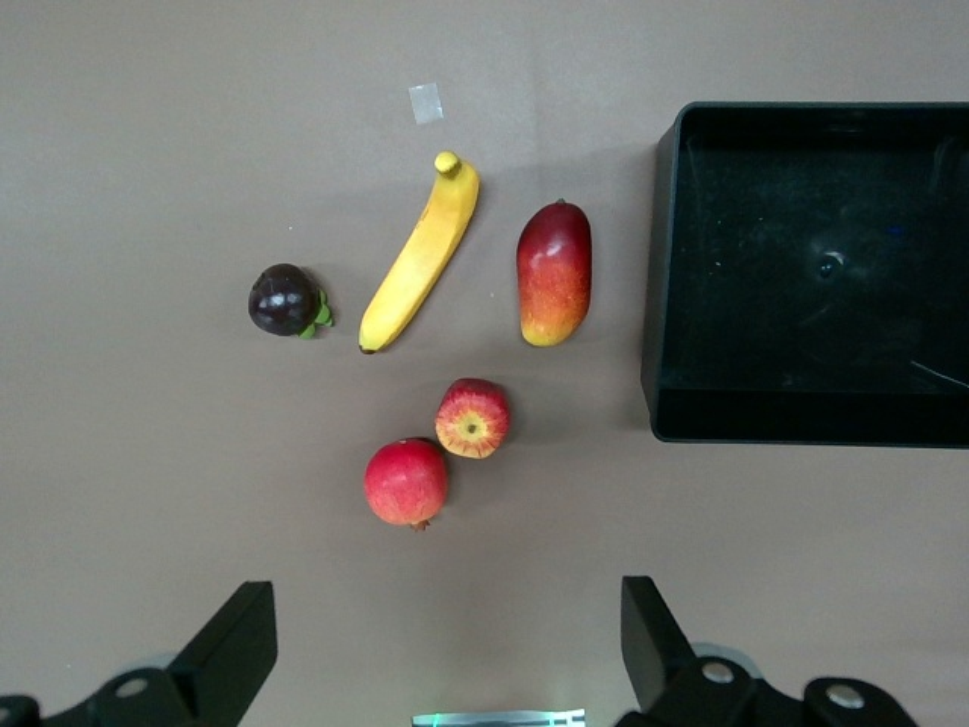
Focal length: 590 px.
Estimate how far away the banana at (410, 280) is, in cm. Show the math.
Physical size ≈ 17.7 cm
Endpoints: (378, 350), (466, 162)
Size in the image = sqrt((466 - 378)^2 + (350 - 162)^2) = 208 px
Depth = focal length * physical size / size in the image = 590 * 17.7 / 208 = 50.2 cm
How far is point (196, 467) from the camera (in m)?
0.60
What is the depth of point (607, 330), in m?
0.54
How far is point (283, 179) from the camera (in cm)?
52.1
